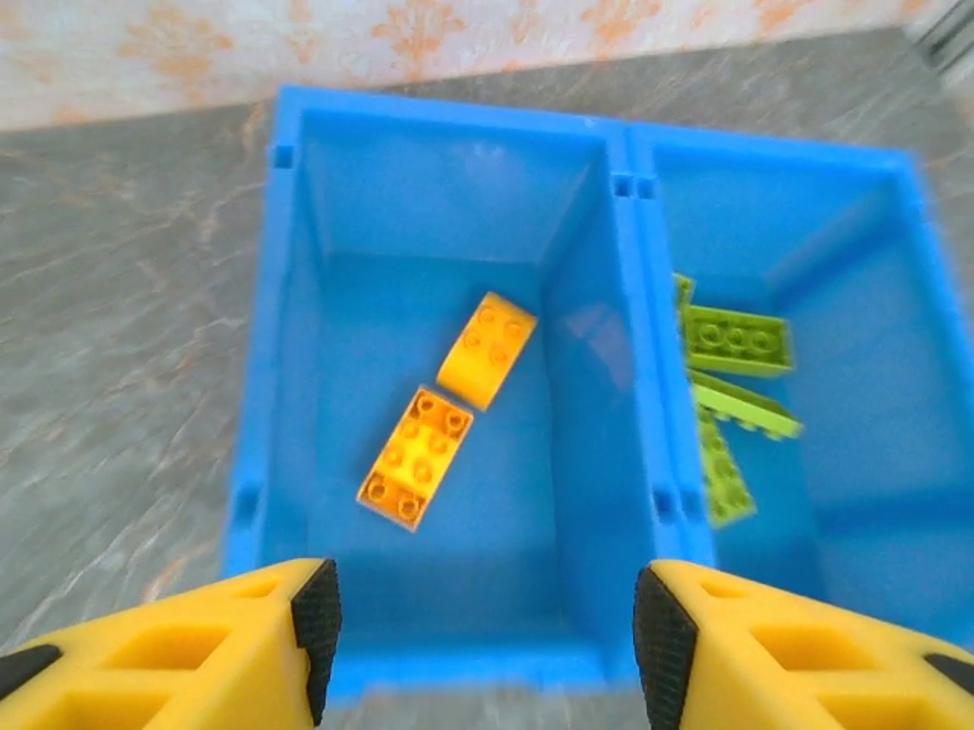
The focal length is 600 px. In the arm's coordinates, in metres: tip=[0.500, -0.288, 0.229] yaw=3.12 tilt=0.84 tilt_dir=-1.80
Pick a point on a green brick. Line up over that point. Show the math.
Green brick: pixel (728, 341)
Where the gripper would land: (398, 595)
Gap right in the picture ≈ 0.181 m
Gap up in the picture ≈ 0.135 m
Picture right, in the arm's axes = (cos(yaw), sin(yaw)) = (cos(3.12), sin(3.12)) = (-1.000, 0.022)
Picture up, in the arm's axes = (-sin(yaw), cos(yaw)) = (-0.022, -1.000)
Move = gap right × picture right + gap up × picture up = 0.181 × (-1.000, 0.022) + 0.135 × (-0.022, -1.000) = (-0.184, -0.131) m
Target = tip + move = (0.500, -0.288) + (-0.184, -0.131) = (0.316, -0.419) m
Length of the move = √((-0.184)² + (-0.131)²) = 0.226 m
Lined up already (within 0.02 m)? 0.226 ≥ 0.02, so no
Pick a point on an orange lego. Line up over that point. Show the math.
Orange lego: pixel (478, 364)
Where the gripper would land: (398, 595)
Gap right in the picture ≈ 0.037 m
Gap up in the picture ≈ 0.114 m
Picture right, in the arm's axes = (cos(yaw), sin(yaw)) = (cos(3.12), sin(3.12)) = (-1.000, 0.022)
Picture up, in the arm's axes = (-sin(yaw), cos(yaw)) = (-0.022, -1.000)
Move = gap right × picture right + gap up × picture up = 0.037 × (-1.000, 0.022) + 0.114 × (-0.022, -1.000) = (-0.040, -0.113) m
Target = tip + move = (0.500, -0.288) + (-0.040, -0.113) = (0.460, -0.401) m
Length of the move = √((-0.040)² + (-0.113)²) = 0.120 m
Lined up already (within 0.02 m)? 0.120 ≥ 0.02, so no
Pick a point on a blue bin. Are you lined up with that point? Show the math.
Blue bin: pixel (411, 209)
Where the gripper would land: (398, 595)
Gap right in the picture ≈ -0.004 m
Gap up in the picture ≈ 0.186 m
Picture right, in the arm's axes = (cos(yaw), sin(yaw)) = (cos(3.12), sin(3.12)) = (-1.000, 0.022)
Picture up, in the arm's axes = (-sin(yaw), cos(yaw)) = (-0.022, -1.000)
Move = gap right × picture right + gap up × picture up = -0.004 × (-1.000, 0.022) + 0.186 × (-0.022, -1.000) = (0.000, -0.186) m
Target = tip + move = (0.500, -0.288) + (0.000, -0.186) = (0.500, -0.474) m
Length of the move = √(0.000² + (-0.186)²) = 0.186 m
Lined up (within 0.02 m)? 0.186 ≥ 0.02, so no
